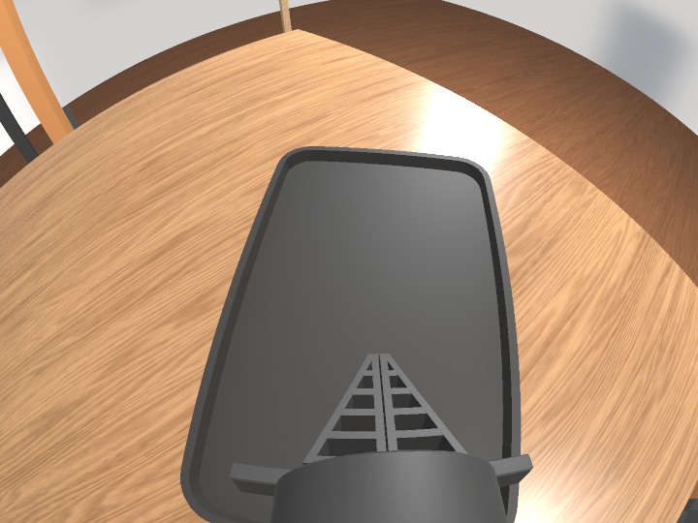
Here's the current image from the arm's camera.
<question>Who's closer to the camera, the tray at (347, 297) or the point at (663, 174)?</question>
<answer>tray at (347, 297)</answer>
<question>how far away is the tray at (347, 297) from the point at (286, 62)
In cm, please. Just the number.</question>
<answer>35.2</answer>
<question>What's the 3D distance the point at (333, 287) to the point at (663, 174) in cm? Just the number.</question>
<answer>268.9</answer>
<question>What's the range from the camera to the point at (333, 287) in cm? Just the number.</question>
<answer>17.8</answer>
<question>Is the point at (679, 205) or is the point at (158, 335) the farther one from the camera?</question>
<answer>point at (679, 205)</answer>
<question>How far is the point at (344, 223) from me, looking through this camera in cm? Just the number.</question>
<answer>20.3</answer>
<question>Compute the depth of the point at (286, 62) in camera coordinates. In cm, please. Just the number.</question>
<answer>36.9</answer>
